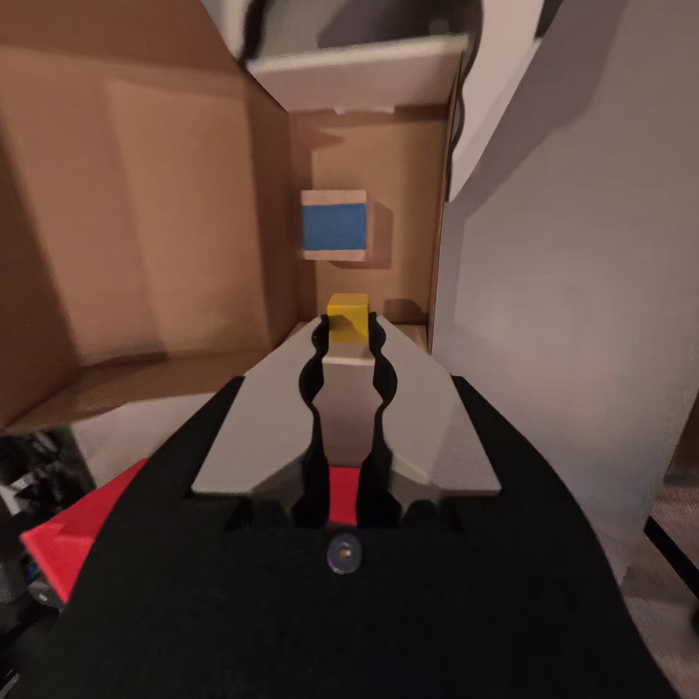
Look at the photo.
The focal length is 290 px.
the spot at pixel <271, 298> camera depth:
19 centimeters.
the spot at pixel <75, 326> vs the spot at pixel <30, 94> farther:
The spot at pixel <75, 326>.
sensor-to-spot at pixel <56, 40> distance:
12 centimeters.
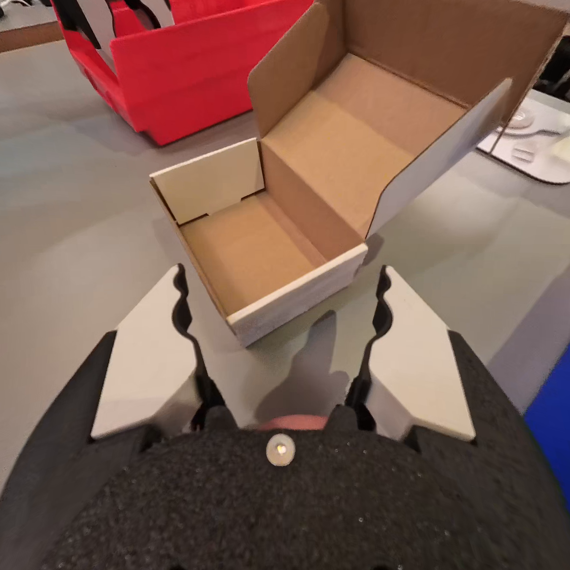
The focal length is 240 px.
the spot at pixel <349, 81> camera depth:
19 centimeters.
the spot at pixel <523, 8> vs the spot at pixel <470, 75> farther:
The spot at pixel <470, 75>.
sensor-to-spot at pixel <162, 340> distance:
8 centimeters.
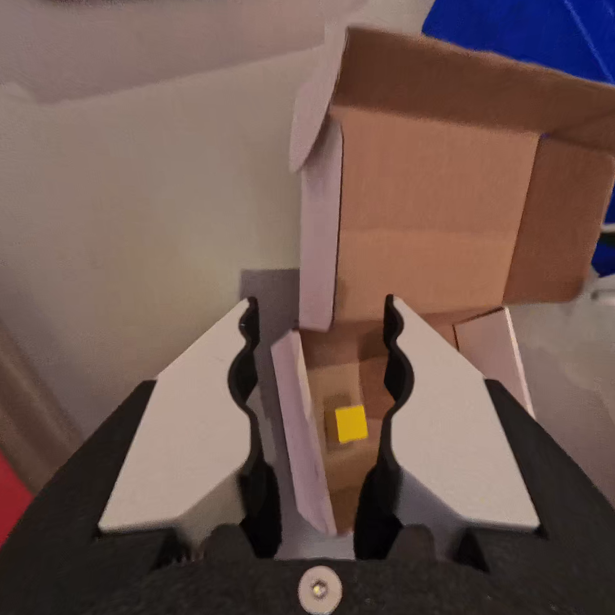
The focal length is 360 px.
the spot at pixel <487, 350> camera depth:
25 centimeters.
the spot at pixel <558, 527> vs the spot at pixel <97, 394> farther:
The spot at pixel <97, 394>.
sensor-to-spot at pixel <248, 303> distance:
13 centimeters.
